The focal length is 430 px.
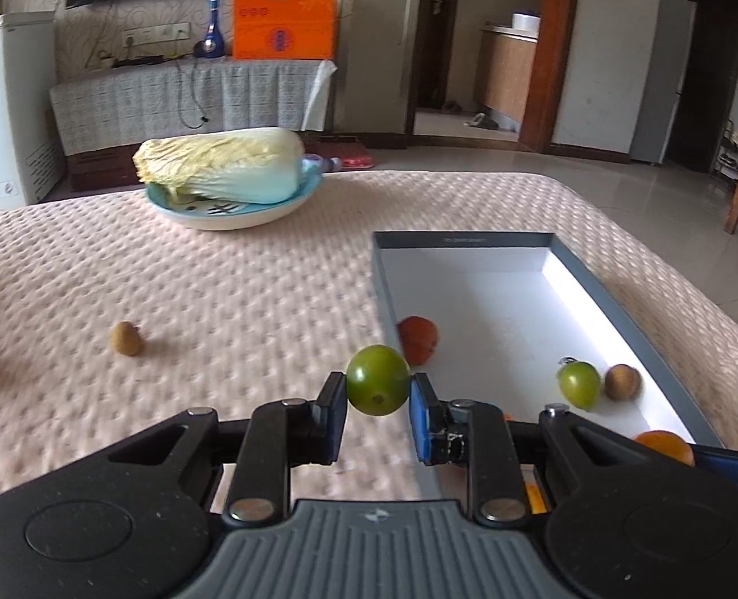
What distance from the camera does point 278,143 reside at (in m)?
0.413

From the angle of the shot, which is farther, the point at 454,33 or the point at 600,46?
the point at 454,33

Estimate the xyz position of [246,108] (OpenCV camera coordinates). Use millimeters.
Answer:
(-493, -760, 1532)

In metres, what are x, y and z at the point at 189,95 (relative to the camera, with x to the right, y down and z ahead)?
(-0.713, -0.794, 1.430)

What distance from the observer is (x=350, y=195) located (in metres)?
0.495

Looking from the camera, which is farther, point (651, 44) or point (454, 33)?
point (454, 33)

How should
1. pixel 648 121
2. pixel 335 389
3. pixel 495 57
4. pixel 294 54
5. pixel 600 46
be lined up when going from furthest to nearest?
pixel 495 57
pixel 648 121
pixel 600 46
pixel 294 54
pixel 335 389

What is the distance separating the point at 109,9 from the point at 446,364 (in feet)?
7.186

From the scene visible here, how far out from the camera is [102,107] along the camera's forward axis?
134.7 centimetres

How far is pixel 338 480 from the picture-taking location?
0.686 ft

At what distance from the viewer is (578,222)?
49.4 centimetres

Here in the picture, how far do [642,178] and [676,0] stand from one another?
1.477m

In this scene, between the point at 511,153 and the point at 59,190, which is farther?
the point at 511,153

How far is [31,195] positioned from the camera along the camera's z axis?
1.304 meters

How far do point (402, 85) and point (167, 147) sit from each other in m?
1.880

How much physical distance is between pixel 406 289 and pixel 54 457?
0.933ft

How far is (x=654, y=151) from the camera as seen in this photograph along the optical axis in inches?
106.67

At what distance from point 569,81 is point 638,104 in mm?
719

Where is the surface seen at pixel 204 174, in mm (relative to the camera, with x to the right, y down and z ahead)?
(-172, -129, 408)

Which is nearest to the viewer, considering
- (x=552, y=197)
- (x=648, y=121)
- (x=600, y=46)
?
(x=552, y=197)

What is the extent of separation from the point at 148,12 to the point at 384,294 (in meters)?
2.063

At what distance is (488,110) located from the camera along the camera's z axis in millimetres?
3128

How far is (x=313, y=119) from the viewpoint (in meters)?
1.619
